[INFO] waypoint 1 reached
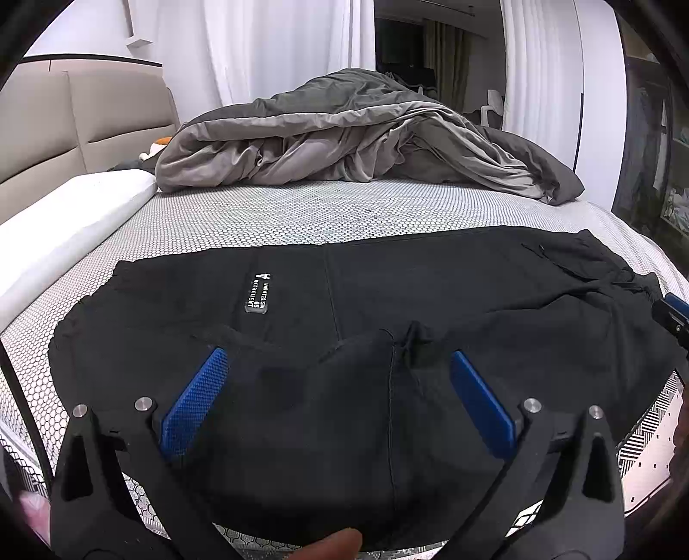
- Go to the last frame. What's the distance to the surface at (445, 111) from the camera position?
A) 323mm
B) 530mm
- B) 530mm
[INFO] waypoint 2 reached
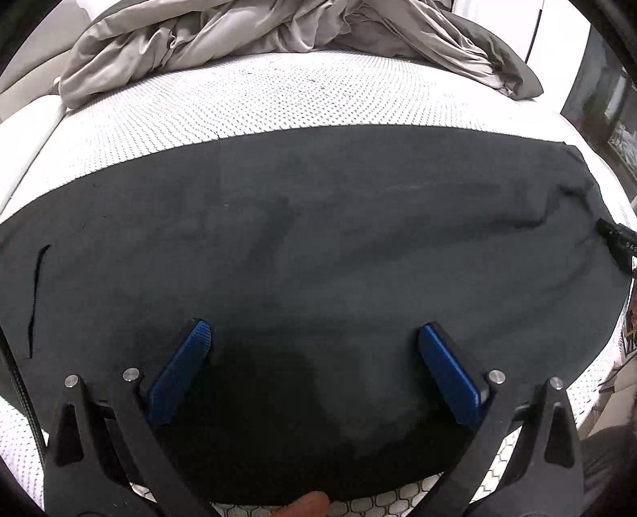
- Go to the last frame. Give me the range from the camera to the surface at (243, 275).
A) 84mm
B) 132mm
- B) 132mm
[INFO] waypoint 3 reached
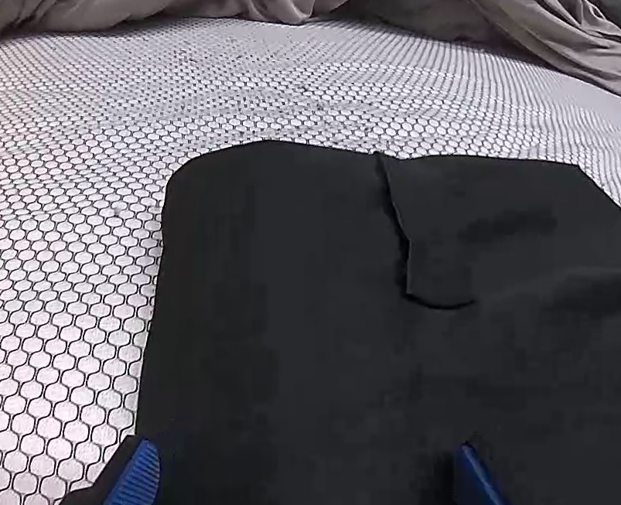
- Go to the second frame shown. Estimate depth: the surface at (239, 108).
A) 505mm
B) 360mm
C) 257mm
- C) 257mm
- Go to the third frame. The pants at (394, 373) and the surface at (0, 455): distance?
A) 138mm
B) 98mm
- A) 138mm
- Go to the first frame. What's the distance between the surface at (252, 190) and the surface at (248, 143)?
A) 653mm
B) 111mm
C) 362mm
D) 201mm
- B) 111mm
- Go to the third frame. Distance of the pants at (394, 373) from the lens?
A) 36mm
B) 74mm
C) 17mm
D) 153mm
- D) 153mm
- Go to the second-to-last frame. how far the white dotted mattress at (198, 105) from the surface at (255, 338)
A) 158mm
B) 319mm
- B) 319mm
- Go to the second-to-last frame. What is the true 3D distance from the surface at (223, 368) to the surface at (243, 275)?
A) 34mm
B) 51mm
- B) 51mm
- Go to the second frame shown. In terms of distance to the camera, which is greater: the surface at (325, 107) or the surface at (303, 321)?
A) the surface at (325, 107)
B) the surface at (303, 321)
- A) the surface at (325, 107)
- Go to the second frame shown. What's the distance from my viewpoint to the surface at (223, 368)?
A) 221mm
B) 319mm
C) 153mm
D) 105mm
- D) 105mm
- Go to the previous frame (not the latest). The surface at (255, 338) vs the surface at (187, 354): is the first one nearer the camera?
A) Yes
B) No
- B) No
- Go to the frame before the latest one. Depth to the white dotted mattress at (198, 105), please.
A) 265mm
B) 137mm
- A) 265mm
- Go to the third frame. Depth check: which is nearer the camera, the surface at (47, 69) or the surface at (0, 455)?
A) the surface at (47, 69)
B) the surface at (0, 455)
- B) the surface at (0, 455)
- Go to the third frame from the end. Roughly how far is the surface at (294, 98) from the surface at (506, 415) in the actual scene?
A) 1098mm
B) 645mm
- B) 645mm
